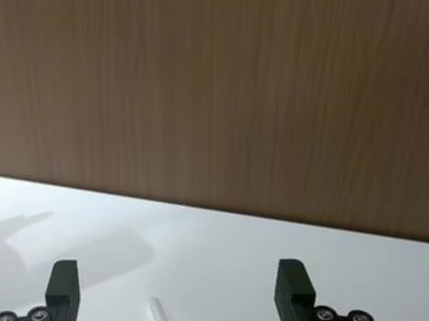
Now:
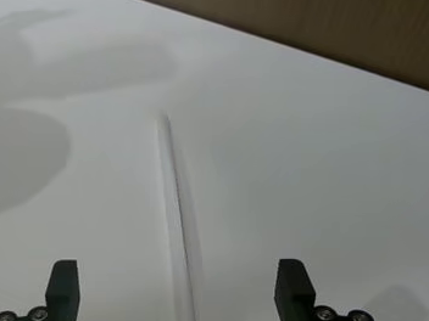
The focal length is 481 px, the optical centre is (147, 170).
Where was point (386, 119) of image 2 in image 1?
[341, 264]
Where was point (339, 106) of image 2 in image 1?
[299, 260]
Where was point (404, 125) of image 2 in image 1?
[356, 267]
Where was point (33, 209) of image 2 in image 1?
out of view
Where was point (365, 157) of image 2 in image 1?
[334, 302]
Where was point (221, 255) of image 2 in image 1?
out of view
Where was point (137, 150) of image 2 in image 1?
out of view
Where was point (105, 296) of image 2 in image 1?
out of view
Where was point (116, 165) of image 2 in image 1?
out of view
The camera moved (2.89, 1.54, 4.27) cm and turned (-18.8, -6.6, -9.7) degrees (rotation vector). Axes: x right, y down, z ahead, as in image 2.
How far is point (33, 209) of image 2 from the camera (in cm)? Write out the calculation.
In image 1: out of view, so can't triangulate
Estimated depth ≈ 25.7 cm
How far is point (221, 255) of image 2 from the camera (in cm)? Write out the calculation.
In image 1: out of view, so can't triangulate
Estimated depth ≈ 24.3 cm
